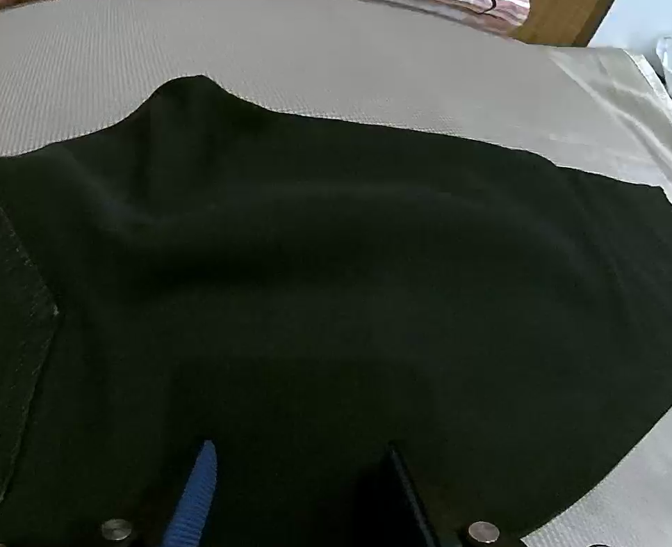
Q: Is point [400, 429] less than 24cm out from the lens?
(A) Yes (B) No
A: A
Q: Is point [377, 188] less than 41cm out from the lens?
(A) Yes (B) No
A: A
Q: Is point [37, 367] less than 5cm out from the lens?
(A) No (B) Yes
A: A
Q: Is point [402, 50] less than 20cm out from the lens?
(A) No (B) Yes
A: A
Q: Is point [437, 44] less than 80cm out from the lens?
(A) No (B) Yes
A: B
Q: Is point [514, 471] less than 9cm out from the lens?
(A) No (B) Yes
A: A
